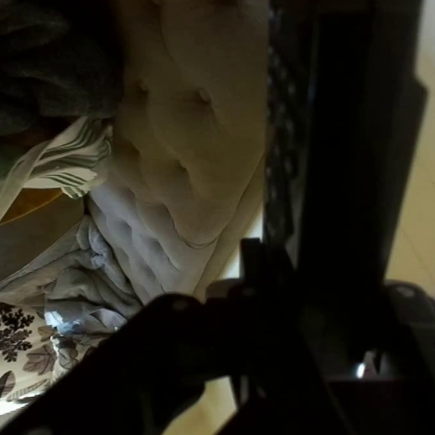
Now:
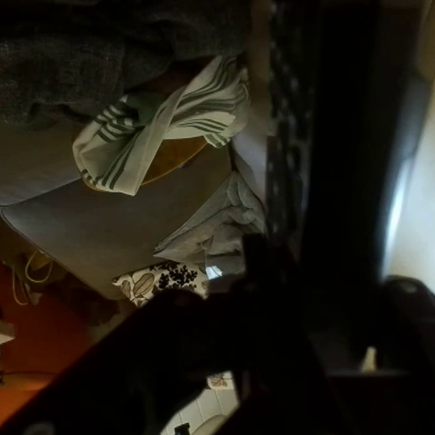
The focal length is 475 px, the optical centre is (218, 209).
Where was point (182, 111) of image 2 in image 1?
[43, 163]
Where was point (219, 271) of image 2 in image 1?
[59, 317]
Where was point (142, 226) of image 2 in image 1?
out of view
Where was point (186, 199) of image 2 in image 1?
[30, 241]
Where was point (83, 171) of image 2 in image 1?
out of view
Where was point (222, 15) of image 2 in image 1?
[95, 81]
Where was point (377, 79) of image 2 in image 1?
on the gripper
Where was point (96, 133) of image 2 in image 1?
out of view
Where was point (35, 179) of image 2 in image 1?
out of view
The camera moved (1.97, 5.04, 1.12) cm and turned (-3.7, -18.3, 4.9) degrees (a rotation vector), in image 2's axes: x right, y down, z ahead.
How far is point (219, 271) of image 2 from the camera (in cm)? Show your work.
Match in image 1: (59, 317)
Lens distortion: small
With the camera's turn undone = (59, 317) rotated by (3.7, 18.3, -4.9) degrees = (225, 287)
Shift in y = 287 - 271 = 16 px
Pixels from centre = 287 - 209 = 78 px
Depth = (focal length * move down - pixels from centre * move ahead) / shift = (475 * 5.04 - 78 * 1.12) / 16 = (2394 - 87.36) / 16 = 2306.64 / 16 = 144.2 cm
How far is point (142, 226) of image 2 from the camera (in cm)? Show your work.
Match in image 1: out of view, so can't triangulate
Estimated depth: about 130.9 cm
